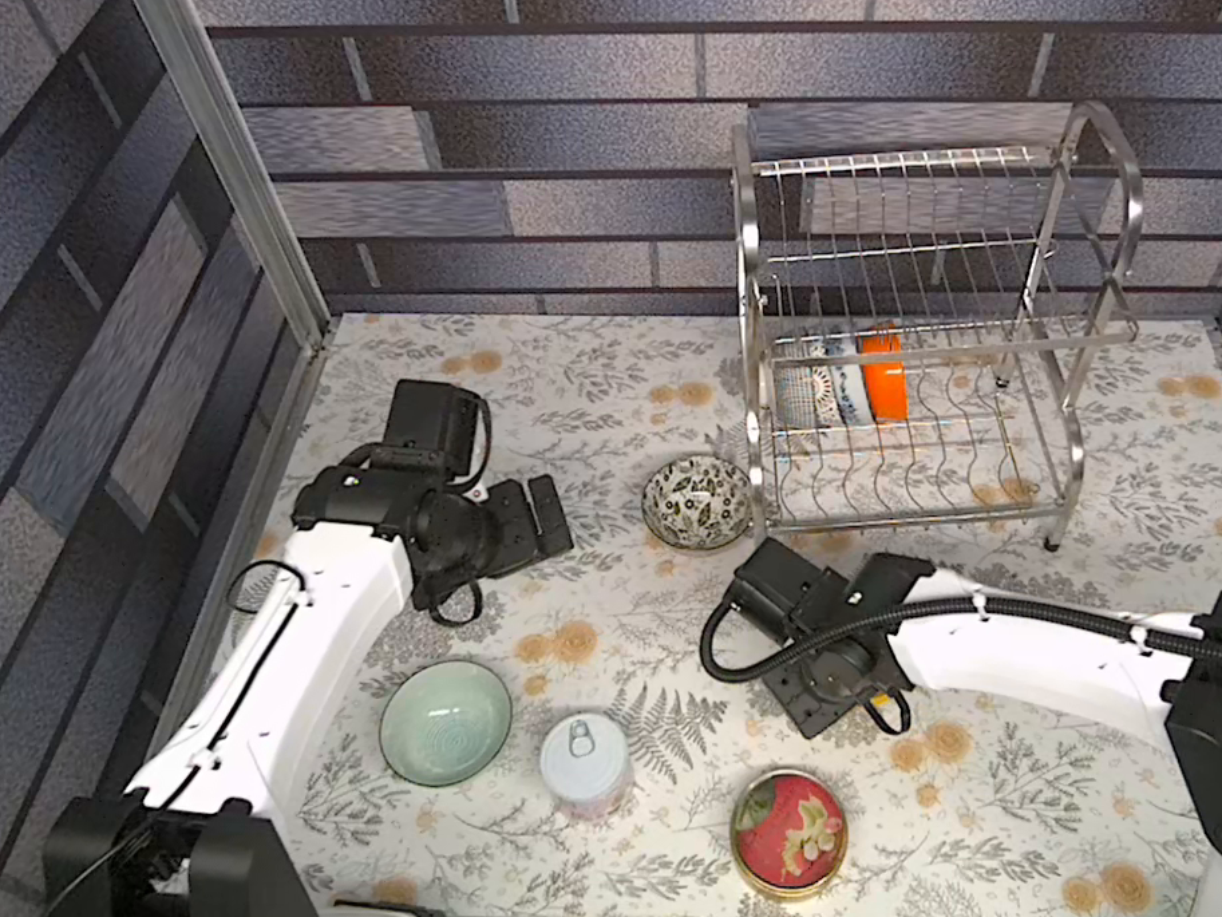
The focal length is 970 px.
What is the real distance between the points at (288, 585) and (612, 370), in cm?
68.9
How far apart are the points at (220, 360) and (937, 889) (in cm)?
90.2
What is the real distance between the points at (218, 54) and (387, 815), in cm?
76.3
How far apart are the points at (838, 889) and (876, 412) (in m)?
0.46
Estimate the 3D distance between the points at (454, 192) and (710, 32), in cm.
35.5
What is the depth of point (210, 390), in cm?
105.0
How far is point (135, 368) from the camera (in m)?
0.91
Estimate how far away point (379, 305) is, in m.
1.26
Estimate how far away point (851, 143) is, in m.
1.08
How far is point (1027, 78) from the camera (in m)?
1.03
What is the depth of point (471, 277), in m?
1.23
